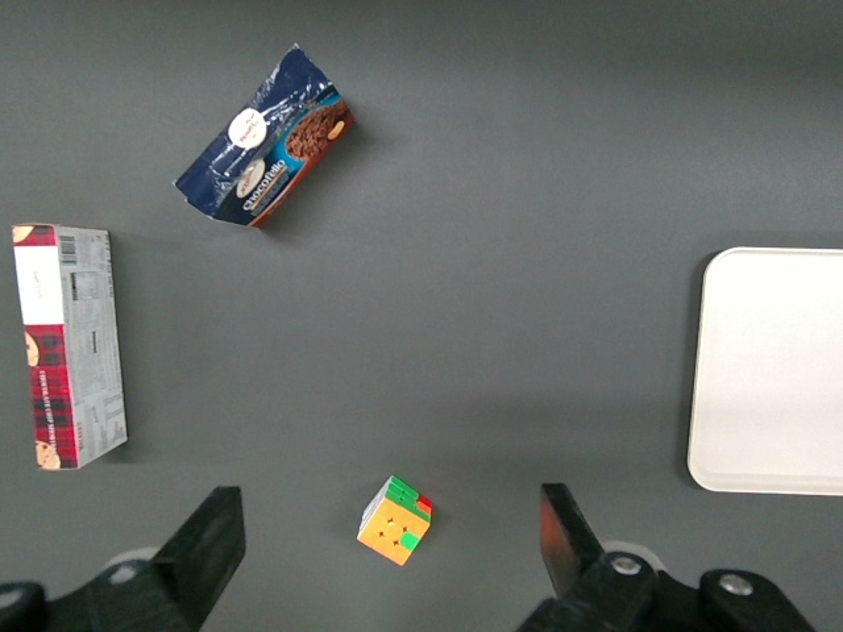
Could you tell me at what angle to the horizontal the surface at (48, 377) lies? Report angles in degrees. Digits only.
1
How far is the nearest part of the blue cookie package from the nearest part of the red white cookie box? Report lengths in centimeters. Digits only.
13
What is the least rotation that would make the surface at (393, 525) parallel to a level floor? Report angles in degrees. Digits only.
17
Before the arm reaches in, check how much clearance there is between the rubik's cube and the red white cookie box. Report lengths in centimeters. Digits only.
27
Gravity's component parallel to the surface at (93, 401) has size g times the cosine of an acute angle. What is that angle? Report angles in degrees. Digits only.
2
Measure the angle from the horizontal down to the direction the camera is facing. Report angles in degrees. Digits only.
84
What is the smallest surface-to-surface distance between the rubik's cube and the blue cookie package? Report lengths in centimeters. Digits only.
29
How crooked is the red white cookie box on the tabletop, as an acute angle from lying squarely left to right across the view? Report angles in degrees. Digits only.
89
